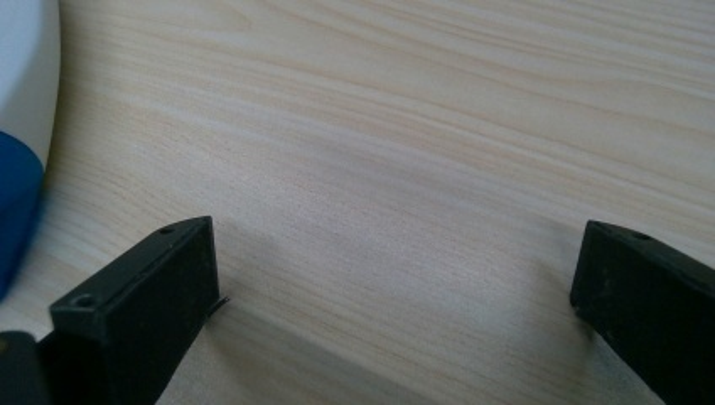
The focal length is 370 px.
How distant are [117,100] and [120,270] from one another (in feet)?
0.309

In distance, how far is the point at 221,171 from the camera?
0.376 feet

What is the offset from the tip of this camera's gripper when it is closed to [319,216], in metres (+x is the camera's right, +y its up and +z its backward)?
(-0.020, 0.002, 0.005)

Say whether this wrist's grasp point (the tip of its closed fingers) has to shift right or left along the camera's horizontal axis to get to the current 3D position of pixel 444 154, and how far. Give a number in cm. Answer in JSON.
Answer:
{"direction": "right", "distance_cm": 1.9}

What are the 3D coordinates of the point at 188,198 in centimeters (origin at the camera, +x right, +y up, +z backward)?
(-5.1, 0.1, -11.0)

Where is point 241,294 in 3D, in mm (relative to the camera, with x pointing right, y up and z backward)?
(-30, -24, -97)

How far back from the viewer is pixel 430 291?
0.097m

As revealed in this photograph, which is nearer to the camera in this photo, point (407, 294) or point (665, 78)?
point (407, 294)

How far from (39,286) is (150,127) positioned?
56 mm

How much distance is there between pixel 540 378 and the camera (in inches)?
3.46

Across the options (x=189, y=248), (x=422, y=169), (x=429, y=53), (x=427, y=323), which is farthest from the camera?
(x=429, y=53)

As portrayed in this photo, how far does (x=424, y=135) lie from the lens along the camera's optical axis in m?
0.121

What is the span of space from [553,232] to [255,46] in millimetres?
123

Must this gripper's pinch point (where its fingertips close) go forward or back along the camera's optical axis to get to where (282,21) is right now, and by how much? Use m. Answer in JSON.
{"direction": "forward", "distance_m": 0.034}

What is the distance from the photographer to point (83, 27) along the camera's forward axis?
14.5 cm

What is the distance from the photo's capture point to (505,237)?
10.5 cm

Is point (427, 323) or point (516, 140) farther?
point (516, 140)

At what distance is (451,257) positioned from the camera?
0.102m

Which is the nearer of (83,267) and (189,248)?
(189,248)

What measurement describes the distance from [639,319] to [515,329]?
31 mm

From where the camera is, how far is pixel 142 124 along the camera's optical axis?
0.123 metres

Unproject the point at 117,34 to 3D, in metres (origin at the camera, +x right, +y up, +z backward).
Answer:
(-0.095, 0.066, -0.143)

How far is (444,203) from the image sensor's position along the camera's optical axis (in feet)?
0.359

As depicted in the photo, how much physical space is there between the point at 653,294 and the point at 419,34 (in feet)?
0.385

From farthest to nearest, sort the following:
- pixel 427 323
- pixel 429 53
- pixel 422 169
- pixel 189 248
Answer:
pixel 429 53 > pixel 422 169 > pixel 427 323 > pixel 189 248

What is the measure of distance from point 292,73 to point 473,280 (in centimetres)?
9.4

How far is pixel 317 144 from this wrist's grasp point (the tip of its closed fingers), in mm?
34
